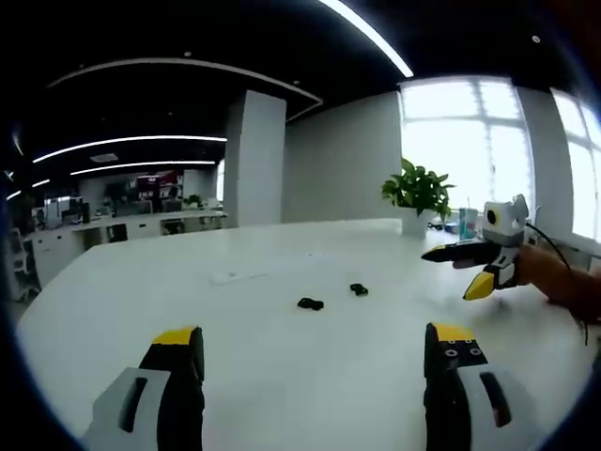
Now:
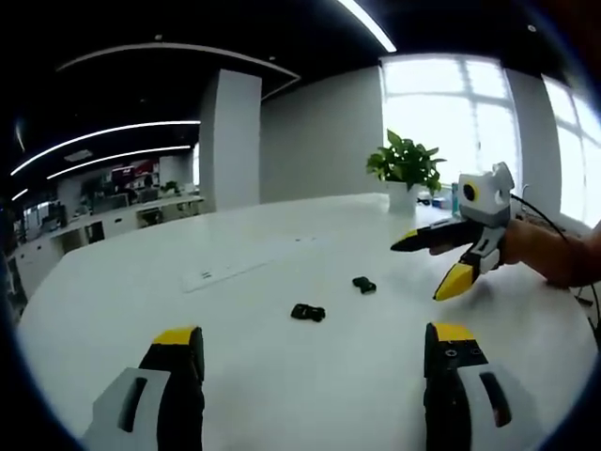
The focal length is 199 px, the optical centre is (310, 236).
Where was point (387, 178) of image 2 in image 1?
[399, 204]
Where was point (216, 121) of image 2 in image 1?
[242, 140]
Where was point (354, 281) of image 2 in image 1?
[351, 286]
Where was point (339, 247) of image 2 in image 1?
[345, 262]
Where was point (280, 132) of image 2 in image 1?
[303, 155]
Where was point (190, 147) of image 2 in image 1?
[214, 163]
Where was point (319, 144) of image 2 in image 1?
[340, 168]
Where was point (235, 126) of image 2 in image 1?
[259, 146]
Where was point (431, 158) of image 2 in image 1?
[441, 184]
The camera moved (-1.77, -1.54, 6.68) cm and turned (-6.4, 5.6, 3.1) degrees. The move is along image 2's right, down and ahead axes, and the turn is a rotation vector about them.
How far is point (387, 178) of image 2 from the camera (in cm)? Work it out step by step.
In image 1: (399, 204)
Lens distortion: too large to triangulate
Estimated depth: about 85.2 cm
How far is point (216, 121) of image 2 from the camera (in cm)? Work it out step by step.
In image 1: (242, 140)
Lens distortion: too large to triangulate
Estimated depth: about 189.9 cm
